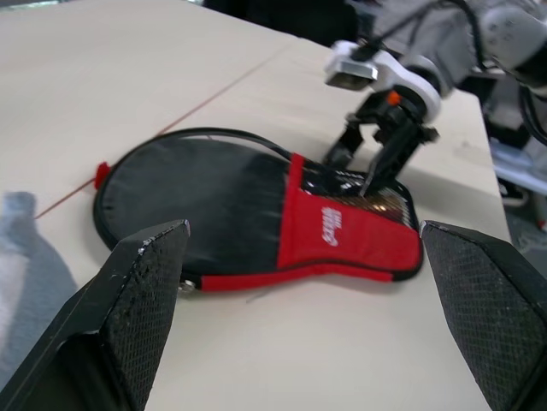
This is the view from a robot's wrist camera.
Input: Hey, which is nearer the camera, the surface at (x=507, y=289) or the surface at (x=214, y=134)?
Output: The surface at (x=507, y=289).
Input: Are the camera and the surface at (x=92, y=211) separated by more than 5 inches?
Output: Yes.
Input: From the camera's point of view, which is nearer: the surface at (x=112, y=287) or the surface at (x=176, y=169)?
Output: The surface at (x=112, y=287).
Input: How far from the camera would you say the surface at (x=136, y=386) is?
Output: 2.6 inches.
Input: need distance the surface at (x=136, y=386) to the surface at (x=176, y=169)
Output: 10.6 inches.
